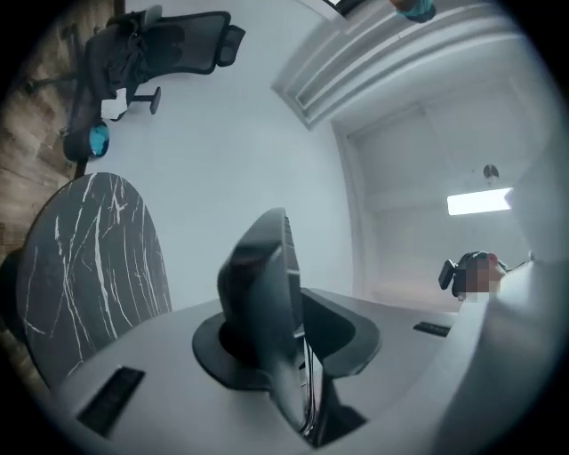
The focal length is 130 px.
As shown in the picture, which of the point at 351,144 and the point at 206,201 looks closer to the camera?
the point at 206,201

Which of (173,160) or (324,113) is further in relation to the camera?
(324,113)

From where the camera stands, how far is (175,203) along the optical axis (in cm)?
68.3

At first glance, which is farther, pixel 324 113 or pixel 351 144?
pixel 351 144

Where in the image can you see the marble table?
(90, 259)

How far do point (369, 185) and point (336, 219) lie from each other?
1255mm

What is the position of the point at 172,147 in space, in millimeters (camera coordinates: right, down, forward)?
(-731, -506, 664)

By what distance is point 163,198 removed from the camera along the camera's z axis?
64.1cm

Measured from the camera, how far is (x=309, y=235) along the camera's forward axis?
47.26 inches

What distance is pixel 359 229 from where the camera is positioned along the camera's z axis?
6.395ft

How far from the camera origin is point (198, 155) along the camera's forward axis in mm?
760

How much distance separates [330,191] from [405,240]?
5.195 feet

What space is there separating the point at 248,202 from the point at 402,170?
2238 mm

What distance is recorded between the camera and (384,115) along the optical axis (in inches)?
55.13

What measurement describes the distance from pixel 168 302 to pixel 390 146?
3.07 m

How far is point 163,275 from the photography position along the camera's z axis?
574 mm

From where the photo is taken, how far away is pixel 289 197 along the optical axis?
3.656 feet

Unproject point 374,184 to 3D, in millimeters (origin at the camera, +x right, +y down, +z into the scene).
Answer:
(1542, -676, 1958)
